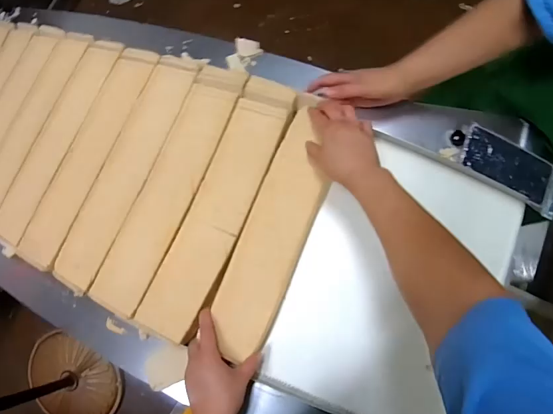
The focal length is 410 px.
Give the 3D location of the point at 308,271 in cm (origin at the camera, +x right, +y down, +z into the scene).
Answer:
(4.5, 9.1, 57.1)

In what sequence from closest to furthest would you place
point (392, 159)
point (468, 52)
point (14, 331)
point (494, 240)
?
point (468, 52) < point (494, 240) < point (392, 159) < point (14, 331)

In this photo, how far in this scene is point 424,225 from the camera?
0.380 metres

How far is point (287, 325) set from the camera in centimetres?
55.2

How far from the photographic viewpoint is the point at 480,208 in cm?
58.4

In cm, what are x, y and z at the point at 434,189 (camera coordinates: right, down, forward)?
(25.0, -3.0, 61.5)

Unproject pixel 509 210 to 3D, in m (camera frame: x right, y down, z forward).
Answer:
(0.367, 0.000, 0.572)

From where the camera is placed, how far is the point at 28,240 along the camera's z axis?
0.556m

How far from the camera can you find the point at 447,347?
282 mm

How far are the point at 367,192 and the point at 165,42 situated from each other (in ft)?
1.587

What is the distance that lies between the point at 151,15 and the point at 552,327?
2254 millimetres

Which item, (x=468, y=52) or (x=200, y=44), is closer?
(x=468, y=52)

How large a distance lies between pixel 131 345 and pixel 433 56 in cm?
59.0

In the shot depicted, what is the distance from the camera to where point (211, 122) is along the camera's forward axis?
57.9cm

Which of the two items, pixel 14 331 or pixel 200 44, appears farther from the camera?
pixel 14 331

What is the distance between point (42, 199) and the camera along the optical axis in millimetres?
571

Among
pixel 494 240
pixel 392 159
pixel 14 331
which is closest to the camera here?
pixel 494 240

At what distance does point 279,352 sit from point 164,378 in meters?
0.165

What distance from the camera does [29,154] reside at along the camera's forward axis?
59.6 centimetres

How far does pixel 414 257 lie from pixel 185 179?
336 millimetres

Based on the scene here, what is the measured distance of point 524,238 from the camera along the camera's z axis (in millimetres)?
1506

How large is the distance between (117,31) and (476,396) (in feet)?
2.714

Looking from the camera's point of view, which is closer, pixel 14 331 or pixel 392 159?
pixel 392 159
